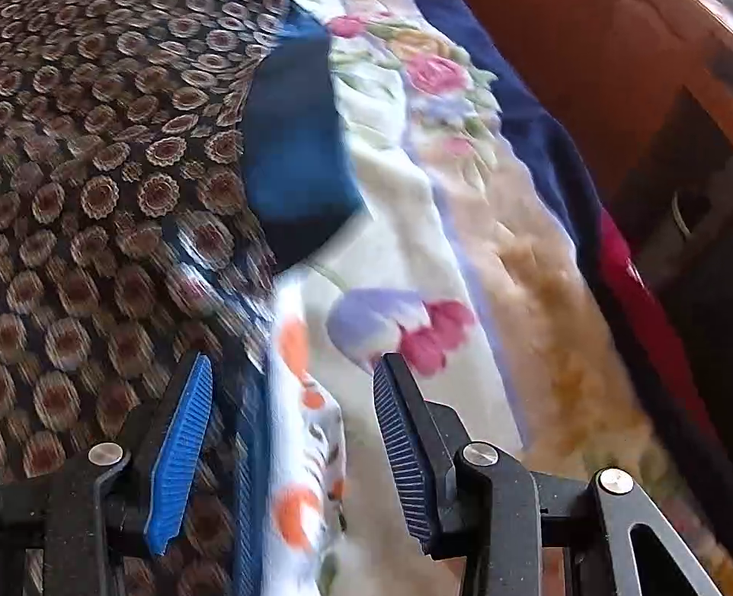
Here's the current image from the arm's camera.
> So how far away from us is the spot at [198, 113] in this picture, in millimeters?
The depth is 197 millimeters.
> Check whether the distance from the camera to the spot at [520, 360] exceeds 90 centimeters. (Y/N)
N
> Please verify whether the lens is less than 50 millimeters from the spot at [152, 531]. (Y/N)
N
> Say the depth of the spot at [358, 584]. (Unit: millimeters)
The spot at [358, 584] sits about 352 millimeters away.
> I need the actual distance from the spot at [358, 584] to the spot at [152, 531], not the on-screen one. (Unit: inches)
Around 14.0 inches, point to point.
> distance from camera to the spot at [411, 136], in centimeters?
64.1 centimeters, roughly.
